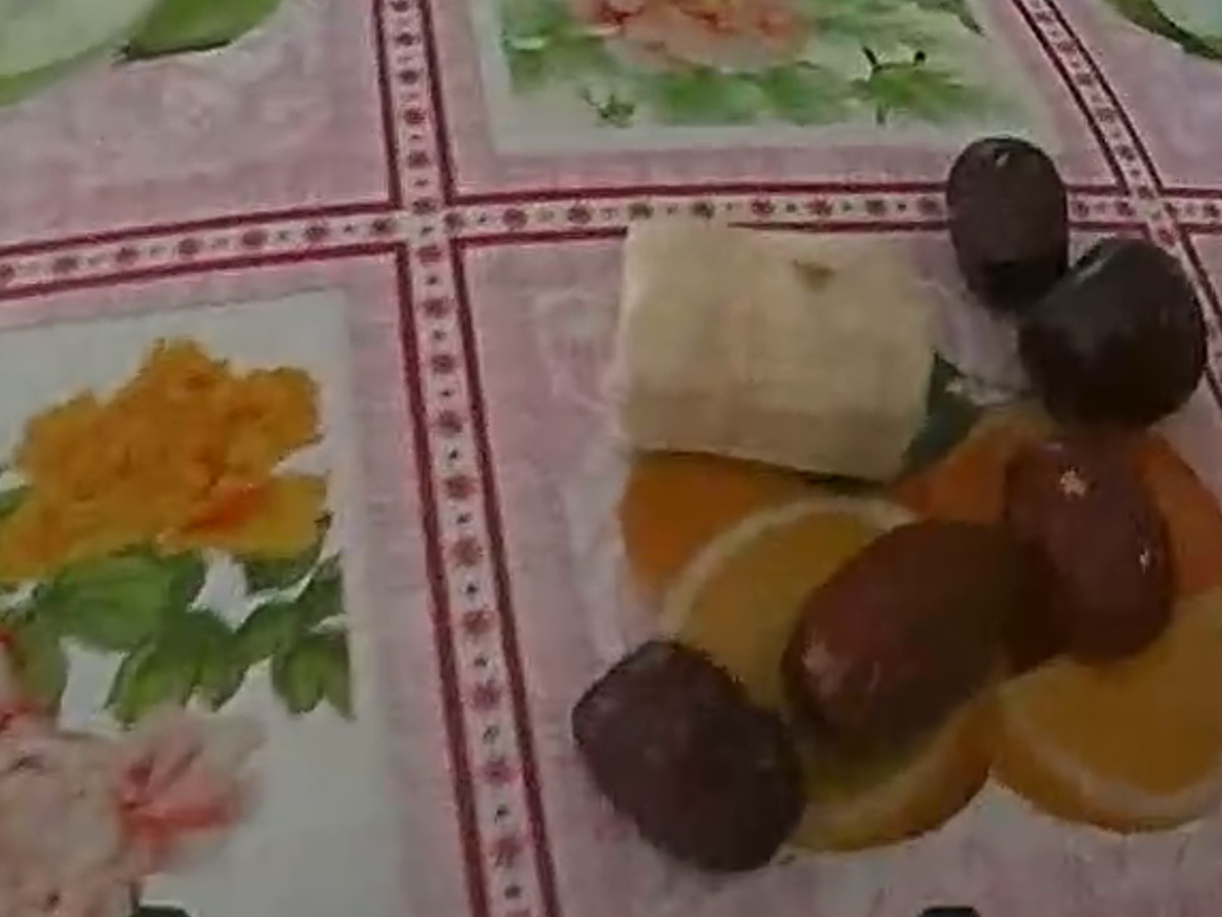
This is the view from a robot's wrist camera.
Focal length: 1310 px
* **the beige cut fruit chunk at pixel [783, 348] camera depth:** 15 cm
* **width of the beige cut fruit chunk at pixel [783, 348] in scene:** 4 cm
